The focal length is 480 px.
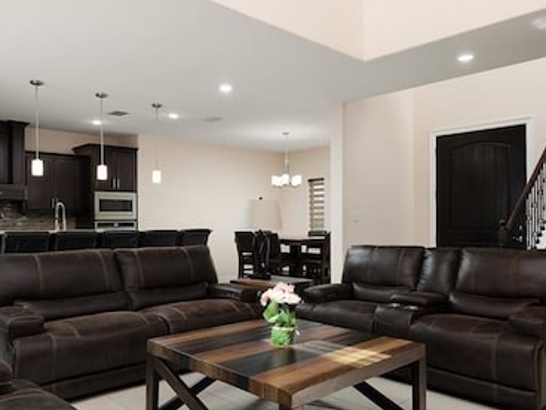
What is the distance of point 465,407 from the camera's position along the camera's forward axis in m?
3.04

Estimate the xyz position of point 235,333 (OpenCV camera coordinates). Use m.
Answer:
(-0.23, 0.77, 2.80)

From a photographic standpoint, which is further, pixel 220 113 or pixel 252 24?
pixel 220 113

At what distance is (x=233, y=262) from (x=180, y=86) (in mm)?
4745

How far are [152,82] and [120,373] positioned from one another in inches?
127

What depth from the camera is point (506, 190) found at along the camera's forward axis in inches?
268

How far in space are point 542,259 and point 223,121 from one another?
16.0ft

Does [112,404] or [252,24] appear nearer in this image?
[112,404]

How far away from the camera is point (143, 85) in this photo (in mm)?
5295

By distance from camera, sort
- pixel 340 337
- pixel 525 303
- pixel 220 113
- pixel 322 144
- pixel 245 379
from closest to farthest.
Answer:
pixel 245 379
pixel 340 337
pixel 525 303
pixel 220 113
pixel 322 144

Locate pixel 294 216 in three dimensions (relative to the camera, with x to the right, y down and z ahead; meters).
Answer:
(0.43, 0.25, 10.10)

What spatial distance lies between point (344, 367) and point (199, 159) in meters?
7.22

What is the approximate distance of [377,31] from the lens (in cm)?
455

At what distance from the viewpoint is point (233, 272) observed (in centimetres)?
930

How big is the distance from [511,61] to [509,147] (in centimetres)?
228

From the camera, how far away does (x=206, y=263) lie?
453 cm

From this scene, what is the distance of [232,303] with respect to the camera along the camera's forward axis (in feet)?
13.2

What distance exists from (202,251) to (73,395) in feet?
6.22

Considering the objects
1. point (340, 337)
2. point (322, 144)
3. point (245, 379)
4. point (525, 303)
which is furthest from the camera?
point (322, 144)

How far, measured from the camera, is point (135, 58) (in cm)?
444

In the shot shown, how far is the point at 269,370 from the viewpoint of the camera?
216 cm

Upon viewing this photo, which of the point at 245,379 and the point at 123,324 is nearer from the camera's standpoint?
the point at 245,379

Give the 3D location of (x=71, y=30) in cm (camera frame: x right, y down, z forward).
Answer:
(-159, -137, 372)
